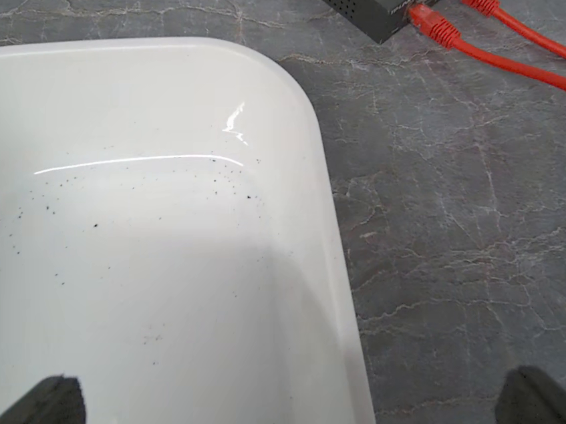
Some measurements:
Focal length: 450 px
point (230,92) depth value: 19.4cm
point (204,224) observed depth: 21.1cm
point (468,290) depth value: 20.9cm
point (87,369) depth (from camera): 18.3cm
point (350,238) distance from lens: 21.7cm
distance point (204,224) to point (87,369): 7.1cm
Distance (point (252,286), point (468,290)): 9.8cm
